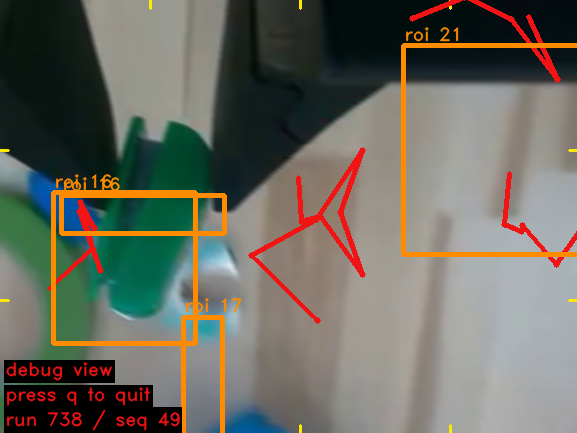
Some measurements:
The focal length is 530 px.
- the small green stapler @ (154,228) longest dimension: 4.1 centimeters
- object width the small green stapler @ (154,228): 1.8 centimeters
